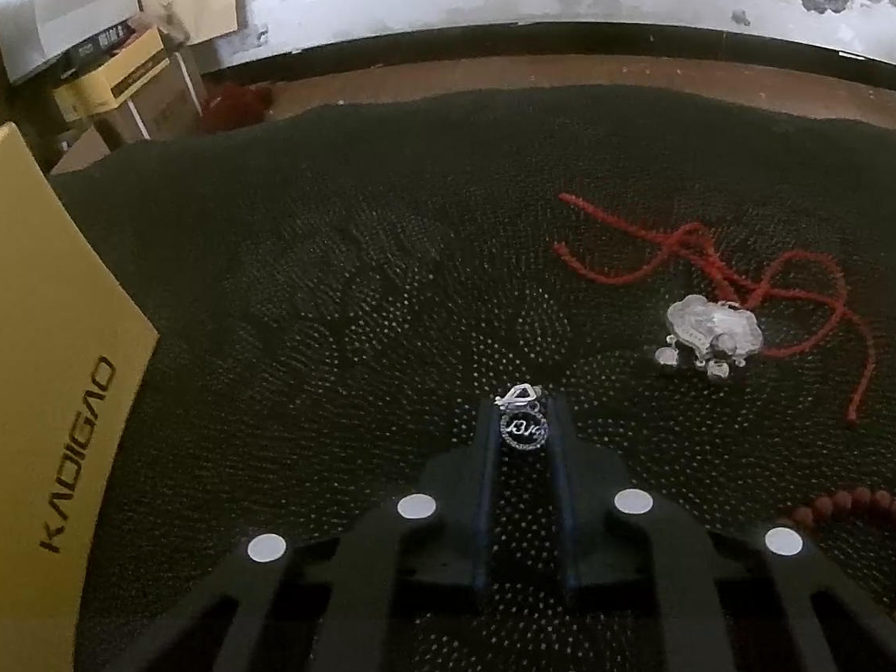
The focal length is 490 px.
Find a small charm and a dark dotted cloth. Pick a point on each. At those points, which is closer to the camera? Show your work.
Small charm: at (524, 428), depth ≈ 12.9 cm
Dark dotted cloth: at (341, 275), depth ≈ 17.9 cm
Depths: 12.9 < 17.9
Answer: small charm
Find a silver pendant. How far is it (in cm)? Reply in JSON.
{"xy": [709, 336], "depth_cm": 14.4}
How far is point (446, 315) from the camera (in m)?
0.165
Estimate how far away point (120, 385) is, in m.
0.133
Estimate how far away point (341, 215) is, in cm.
20.2
